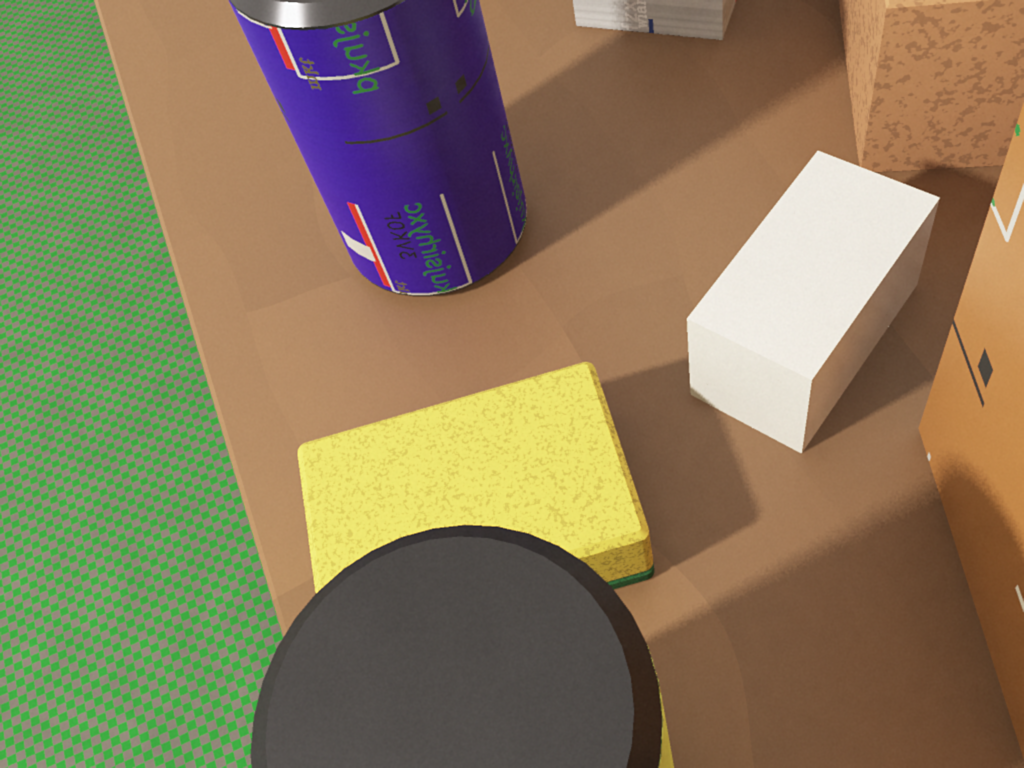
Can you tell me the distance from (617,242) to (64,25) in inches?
76.95

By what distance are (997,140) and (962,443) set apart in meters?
0.128

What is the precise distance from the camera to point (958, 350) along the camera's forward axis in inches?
10.14

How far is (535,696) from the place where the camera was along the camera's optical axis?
160mm

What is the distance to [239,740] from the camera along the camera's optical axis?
1190mm

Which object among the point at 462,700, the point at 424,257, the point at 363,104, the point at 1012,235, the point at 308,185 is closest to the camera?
the point at 462,700

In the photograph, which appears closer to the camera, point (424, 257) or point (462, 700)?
point (462, 700)

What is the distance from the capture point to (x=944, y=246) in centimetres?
33.7

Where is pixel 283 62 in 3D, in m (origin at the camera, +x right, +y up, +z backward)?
(-0.061, 0.085, -0.277)

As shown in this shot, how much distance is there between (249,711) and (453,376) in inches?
38.85

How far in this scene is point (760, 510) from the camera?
30.0 centimetres

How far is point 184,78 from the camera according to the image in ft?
1.468

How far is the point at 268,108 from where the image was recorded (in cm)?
42.8

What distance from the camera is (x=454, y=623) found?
0.168 meters

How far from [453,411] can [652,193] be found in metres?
0.123

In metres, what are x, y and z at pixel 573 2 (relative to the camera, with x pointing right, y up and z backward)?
(0.024, 0.151, -0.412)

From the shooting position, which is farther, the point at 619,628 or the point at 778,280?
the point at 778,280
